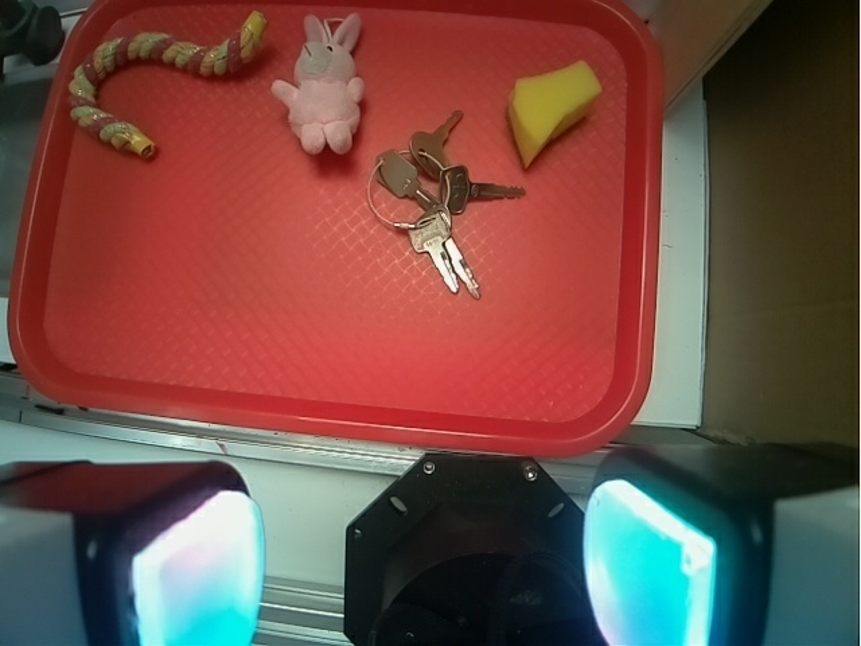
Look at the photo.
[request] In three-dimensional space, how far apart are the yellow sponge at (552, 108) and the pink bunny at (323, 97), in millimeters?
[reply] Somewhere around 136 millimeters.
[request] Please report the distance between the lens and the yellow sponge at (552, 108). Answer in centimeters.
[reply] 25.6 centimeters, roughly.
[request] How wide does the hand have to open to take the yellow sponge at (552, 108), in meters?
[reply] Looks like 0.040 meters.
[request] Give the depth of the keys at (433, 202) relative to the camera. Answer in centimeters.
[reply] 28.0 centimeters or so.
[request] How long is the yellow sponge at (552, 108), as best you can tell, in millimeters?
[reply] Roughly 61 millimeters at its longest.
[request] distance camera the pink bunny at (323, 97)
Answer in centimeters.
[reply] The pink bunny at (323, 97) sits about 26.0 centimeters away.
